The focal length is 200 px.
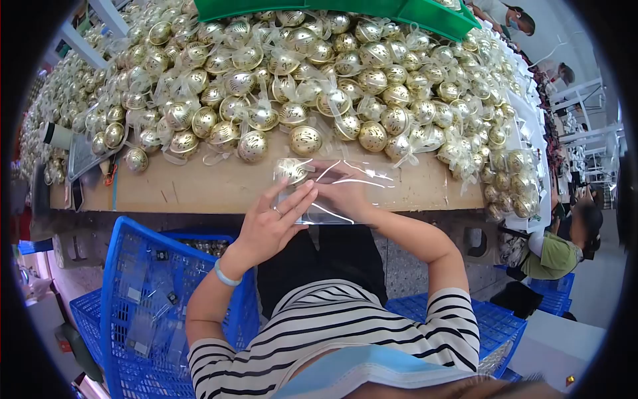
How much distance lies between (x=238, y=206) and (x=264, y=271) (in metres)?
0.24

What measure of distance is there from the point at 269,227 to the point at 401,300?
1.22 meters

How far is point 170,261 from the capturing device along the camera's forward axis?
2.196ft

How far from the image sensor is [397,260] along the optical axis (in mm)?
1215

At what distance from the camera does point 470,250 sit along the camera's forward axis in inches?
51.68

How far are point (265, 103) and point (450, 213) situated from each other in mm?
1326

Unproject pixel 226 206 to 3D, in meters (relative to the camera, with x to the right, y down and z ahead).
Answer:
(-0.182, 0.011, 0.359)

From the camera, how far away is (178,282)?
66.0 cm

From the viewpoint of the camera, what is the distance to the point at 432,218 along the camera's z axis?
127.9 cm

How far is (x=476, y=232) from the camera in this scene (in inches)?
53.41

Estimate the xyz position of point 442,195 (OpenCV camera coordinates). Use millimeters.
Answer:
(292, -15, 430)

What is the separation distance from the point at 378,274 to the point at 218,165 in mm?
512

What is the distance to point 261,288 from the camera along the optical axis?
0.51 metres

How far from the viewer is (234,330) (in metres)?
0.54

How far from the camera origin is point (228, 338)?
52.5cm

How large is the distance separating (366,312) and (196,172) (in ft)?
1.29

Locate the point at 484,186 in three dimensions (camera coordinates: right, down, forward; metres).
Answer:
(0.471, -0.044, 0.452)
